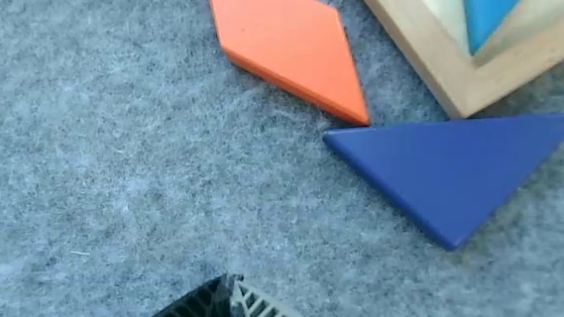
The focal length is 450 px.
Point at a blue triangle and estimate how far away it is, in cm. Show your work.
Position in the image: (448, 173)
Endpoints: (444, 122), (454, 248)
Size in the image = √((454 - 444)² + (248 - 122)²) = 126 px
Real size ≈ 3.4 cm
Distance from the camera = focal length × real size / size in the image = 450 × 3.4 / 126 = 12.1 cm
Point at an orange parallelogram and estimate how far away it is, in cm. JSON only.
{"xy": [284, 36], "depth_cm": 13.0}
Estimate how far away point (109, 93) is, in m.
0.15
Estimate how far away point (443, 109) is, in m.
0.13
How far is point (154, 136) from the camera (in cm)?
14.4
